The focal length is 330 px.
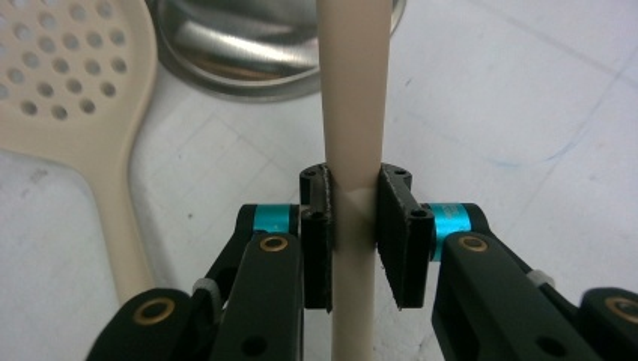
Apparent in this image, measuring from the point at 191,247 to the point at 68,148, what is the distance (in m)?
0.083

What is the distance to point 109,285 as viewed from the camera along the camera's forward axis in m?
0.142

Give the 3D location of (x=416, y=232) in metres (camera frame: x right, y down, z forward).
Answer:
(0.022, 0.012, 0.074)

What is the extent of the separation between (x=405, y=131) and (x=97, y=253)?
151mm

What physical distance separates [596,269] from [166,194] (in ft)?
0.606

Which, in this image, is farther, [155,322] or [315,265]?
[315,265]

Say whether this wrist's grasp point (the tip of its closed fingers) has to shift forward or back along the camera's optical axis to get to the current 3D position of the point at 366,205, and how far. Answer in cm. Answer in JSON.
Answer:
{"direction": "back", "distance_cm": 2.0}

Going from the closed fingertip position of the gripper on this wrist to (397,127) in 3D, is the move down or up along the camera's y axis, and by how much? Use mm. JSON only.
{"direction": "up", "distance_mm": 31}

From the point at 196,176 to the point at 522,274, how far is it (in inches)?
5.34

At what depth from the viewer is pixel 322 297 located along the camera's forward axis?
7.7cm

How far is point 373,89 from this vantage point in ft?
0.262

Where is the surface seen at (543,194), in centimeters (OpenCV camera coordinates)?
(9.6, 0.6, 13.8)

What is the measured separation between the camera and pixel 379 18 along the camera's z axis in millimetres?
73

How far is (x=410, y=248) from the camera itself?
7.5cm

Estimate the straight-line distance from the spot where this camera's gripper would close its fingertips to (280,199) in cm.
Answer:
4.4

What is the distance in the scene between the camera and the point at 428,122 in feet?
0.502

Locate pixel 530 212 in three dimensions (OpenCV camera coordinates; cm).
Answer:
(8.9, 1.4, 13.7)

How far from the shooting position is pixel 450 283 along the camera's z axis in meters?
0.067

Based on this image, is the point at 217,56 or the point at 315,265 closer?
the point at 315,265

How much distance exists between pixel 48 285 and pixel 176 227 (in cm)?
6.1

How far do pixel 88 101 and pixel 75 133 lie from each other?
0.056ft

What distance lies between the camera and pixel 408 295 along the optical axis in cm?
8.0

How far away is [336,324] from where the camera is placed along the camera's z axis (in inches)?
4.18

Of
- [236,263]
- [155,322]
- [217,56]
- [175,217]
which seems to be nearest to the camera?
[155,322]

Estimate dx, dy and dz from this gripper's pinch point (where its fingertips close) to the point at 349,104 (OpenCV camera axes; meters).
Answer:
(-0.001, -0.025, -0.031)

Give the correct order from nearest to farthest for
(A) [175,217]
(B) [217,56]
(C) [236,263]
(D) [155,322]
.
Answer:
(D) [155,322] < (C) [236,263] < (A) [175,217] < (B) [217,56]

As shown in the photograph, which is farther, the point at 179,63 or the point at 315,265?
the point at 179,63
